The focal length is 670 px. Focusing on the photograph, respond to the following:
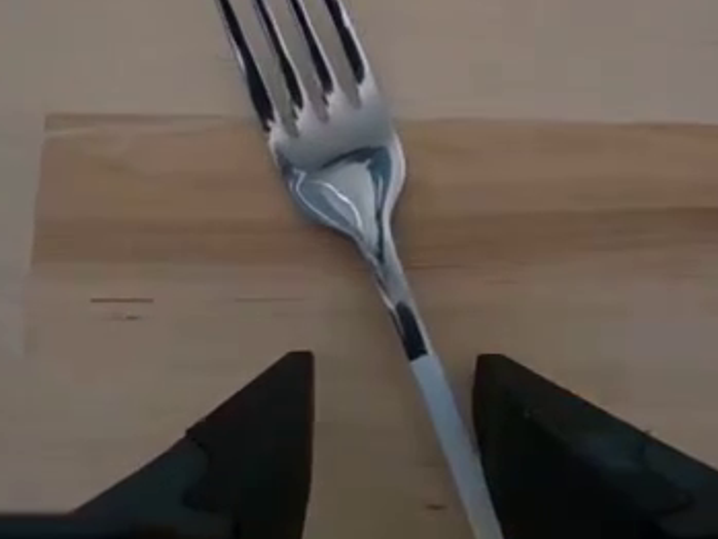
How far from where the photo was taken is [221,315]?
4.68 inches

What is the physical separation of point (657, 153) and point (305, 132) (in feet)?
0.197

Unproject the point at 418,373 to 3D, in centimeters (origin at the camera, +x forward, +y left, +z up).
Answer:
(11.5, -1.0, -1.8)

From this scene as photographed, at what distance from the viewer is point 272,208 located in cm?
11.9

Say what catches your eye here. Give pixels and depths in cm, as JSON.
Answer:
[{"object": "fork", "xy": [338, 140], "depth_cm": 11.7}]

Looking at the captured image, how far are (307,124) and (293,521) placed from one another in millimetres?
67

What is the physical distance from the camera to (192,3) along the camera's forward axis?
12.1cm

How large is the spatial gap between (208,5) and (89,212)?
0.144 feet

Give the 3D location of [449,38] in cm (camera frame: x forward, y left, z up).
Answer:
(11.7, -1.6, 4.0)

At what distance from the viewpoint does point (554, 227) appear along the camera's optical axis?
0.374 ft

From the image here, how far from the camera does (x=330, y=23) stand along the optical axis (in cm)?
11.9

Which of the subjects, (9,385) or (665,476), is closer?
(665,476)

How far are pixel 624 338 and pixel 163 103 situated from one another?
0.298 ft

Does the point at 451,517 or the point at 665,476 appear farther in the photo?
the point at 451,517

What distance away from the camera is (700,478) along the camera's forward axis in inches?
2.62

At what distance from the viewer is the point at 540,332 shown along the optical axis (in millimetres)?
114

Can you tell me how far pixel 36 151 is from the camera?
4.85 inches
